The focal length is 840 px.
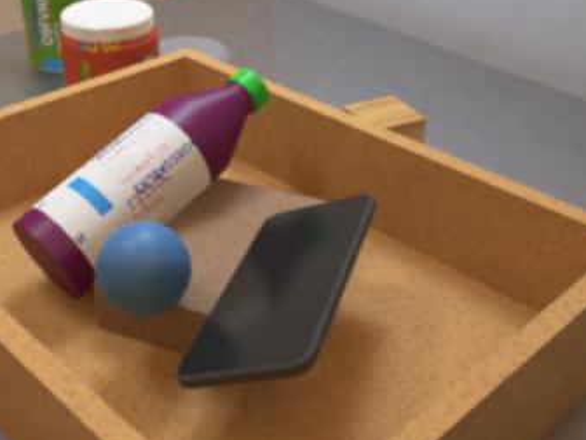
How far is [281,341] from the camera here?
39.9 centimetres

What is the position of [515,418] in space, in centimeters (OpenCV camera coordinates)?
(10.3, 9.2, 40.3)

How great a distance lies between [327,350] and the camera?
492mm

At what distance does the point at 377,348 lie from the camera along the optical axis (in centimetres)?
49.5

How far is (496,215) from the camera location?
0.521 m

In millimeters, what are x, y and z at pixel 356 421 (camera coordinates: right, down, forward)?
(33, 105, 446)

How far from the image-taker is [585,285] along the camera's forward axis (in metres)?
0.431

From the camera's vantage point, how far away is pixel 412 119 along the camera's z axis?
0.652m

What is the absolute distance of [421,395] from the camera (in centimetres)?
46.4

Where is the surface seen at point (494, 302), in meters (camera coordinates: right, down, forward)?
(0.125, 0.051, 0.534)

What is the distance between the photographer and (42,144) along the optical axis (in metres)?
0.614

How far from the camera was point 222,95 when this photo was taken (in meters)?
0.556
